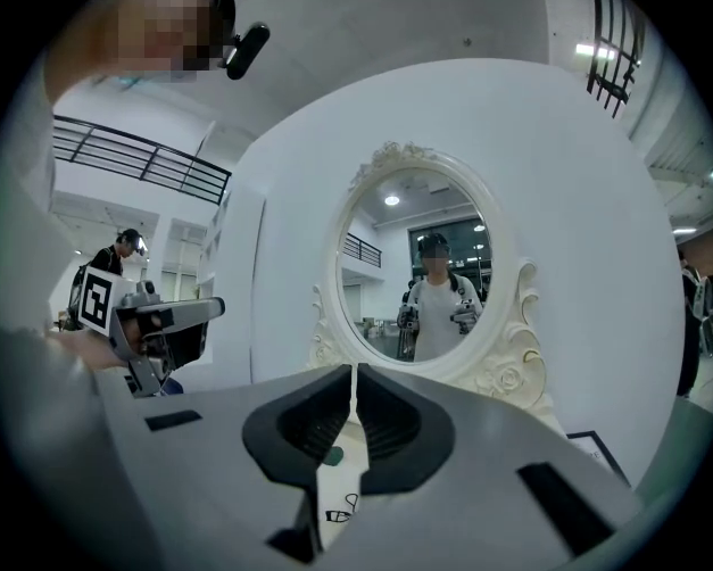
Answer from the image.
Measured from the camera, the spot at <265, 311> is 88.6 cm away.
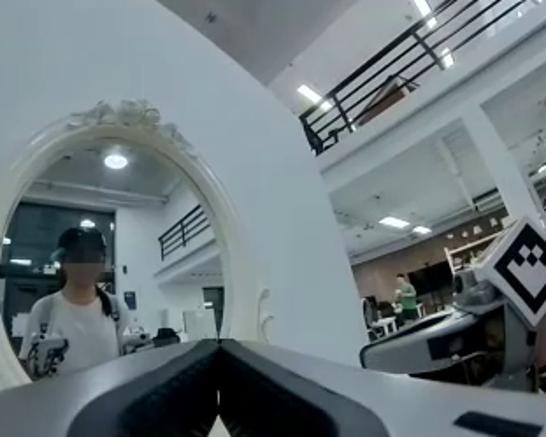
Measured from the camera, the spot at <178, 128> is 57.7 cm away.
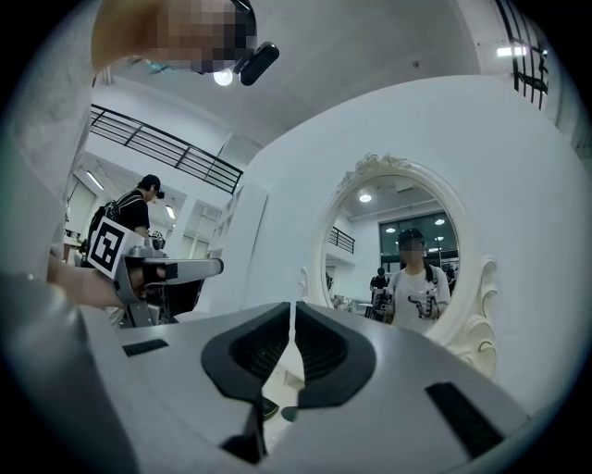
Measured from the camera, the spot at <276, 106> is 307.7 cm away.
